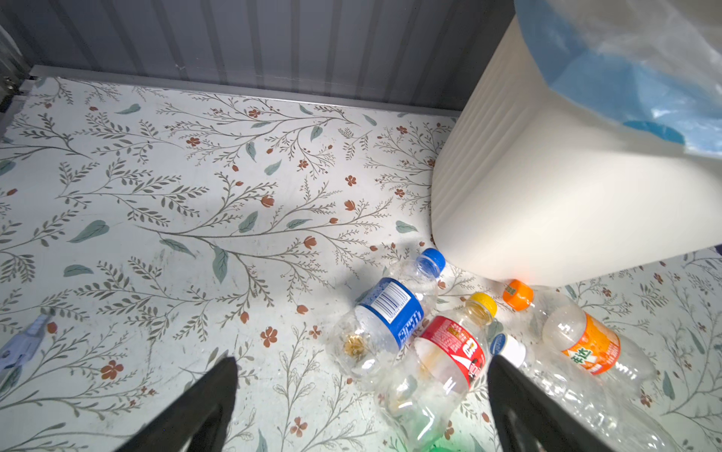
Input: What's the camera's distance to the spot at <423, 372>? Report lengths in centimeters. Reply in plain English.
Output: The camera sees the spot at <423, 372> at a depth of 22.8cm.
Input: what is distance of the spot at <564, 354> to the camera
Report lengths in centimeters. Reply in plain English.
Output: The z-distance from the camera to the spot at <564, 354> is 26.4cm.
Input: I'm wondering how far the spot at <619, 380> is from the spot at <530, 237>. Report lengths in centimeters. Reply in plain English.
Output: A straight line from the spot at <530, 237> to the spot at <619, 380> would be 19.2cm long.
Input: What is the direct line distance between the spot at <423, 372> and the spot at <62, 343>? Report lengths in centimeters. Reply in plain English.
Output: The distance separating the spot at <423, 372> and the spot at <62, 343> is roughly 31.3cm.
